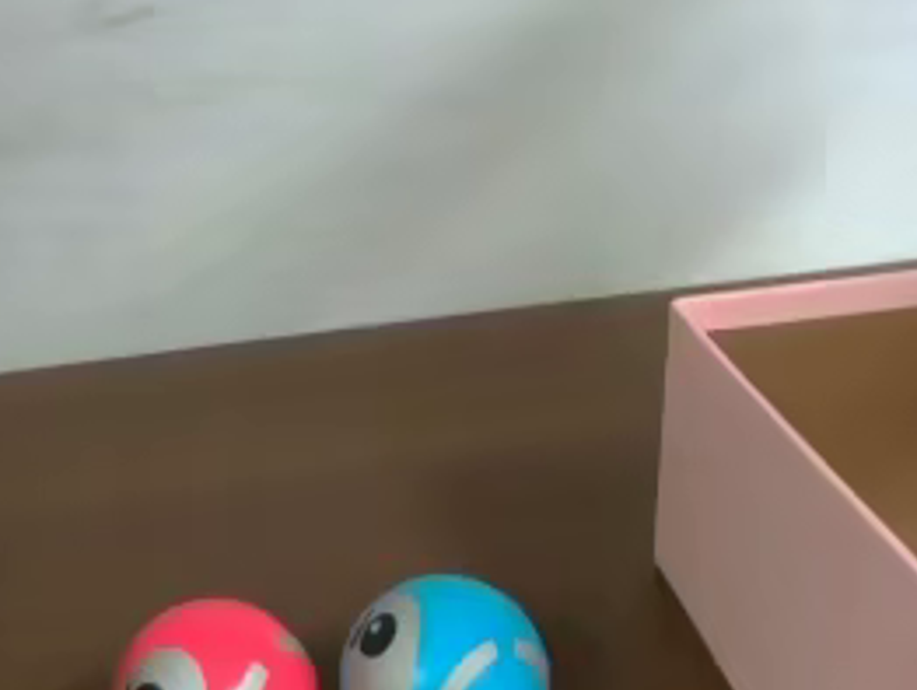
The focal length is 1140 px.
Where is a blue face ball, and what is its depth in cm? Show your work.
Location: (442, 667)
Edges: (341, 677), (547, 677)
Apparent size = 547 − 341 = 206 px
Physical size ≈ 5.7 cm
Depth = focal length × physical size / apparent size = 1140 × 5.7 / 206 = 31.5 cm
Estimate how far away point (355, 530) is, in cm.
45.8
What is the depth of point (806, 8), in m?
0.569
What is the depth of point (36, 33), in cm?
53.2
